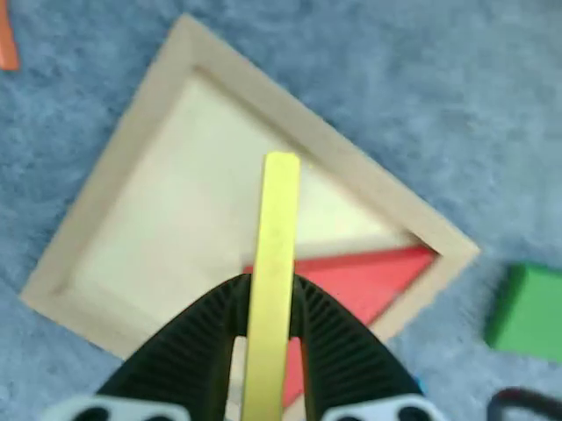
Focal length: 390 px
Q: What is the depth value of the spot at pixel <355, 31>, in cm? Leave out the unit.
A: 12.7
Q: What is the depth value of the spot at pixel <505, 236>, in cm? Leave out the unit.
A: 15.0
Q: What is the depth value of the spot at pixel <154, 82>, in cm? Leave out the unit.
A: 12.6
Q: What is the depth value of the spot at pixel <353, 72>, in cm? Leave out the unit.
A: 13.1
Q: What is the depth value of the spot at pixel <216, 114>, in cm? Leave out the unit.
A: 13.5
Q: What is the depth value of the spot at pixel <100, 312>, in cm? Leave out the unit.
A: 16.1
